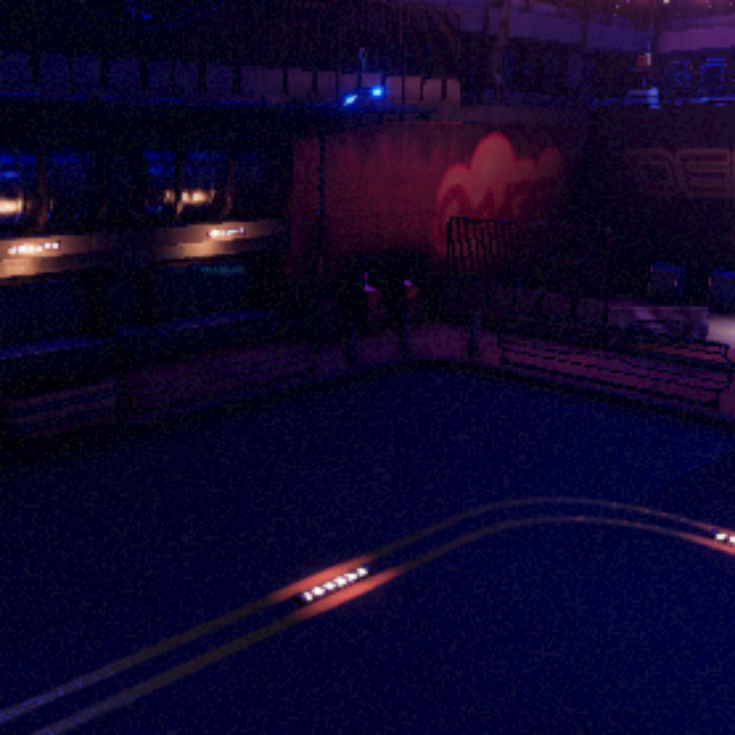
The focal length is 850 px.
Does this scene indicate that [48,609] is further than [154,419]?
No

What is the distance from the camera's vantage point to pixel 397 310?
2471cm

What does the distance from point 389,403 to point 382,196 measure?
8.64 m

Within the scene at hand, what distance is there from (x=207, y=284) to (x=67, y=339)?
14.3 feet

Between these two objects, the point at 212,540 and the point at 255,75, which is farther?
the point at 255,75

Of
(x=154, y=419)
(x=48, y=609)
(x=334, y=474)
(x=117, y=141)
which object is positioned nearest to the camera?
(x=48, y=609)

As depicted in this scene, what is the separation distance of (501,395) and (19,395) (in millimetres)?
9913

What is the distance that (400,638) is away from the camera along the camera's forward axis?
29.8 feet

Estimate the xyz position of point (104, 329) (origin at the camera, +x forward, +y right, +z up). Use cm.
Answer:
(1876, -609, 84)

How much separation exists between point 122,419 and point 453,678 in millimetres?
9057

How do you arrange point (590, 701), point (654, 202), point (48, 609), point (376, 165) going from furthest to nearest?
point (654, 202), point (376, 165), point (48, 609), point (590, 701)

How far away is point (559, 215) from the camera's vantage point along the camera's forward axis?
31.4 meters

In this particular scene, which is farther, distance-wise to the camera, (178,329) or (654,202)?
(654,202)

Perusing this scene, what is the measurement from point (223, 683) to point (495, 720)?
2589 millimetres

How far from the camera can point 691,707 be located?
8.33 m

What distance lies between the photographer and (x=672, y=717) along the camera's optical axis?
8141 mm

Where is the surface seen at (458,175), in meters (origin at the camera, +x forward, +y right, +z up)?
(26.78, 2.51, 5.68)

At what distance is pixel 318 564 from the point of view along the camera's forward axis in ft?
34.8

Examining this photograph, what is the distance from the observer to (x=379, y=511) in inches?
485

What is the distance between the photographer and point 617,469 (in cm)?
1452

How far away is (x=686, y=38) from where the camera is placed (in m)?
33.5

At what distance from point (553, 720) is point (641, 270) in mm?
25143

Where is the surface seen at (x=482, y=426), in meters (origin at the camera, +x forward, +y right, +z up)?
(16.42, 2.03, -1.18)
